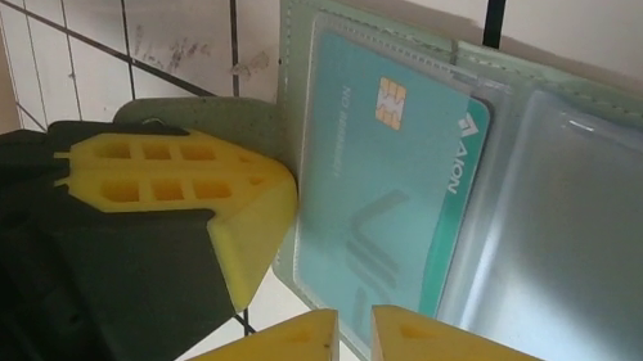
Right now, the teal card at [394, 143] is 48 millimetres from the gripper tips.
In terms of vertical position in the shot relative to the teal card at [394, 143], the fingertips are further down.
